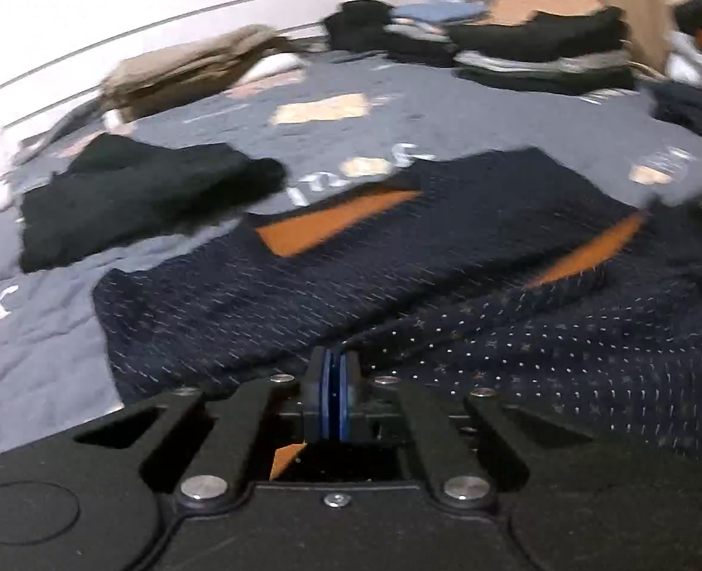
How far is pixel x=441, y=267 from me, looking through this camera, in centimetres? Roughly 29.8 centimetres from the viewpoint.
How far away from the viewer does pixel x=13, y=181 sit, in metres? Pixel x=13, y=181 sits about 0.989 metres away.
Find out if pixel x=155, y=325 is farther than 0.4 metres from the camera no
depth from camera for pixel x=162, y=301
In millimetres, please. About 314 millimetres from the camera.
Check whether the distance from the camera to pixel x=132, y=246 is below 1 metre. yes
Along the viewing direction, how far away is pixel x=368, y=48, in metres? Close to 1.452 metres.
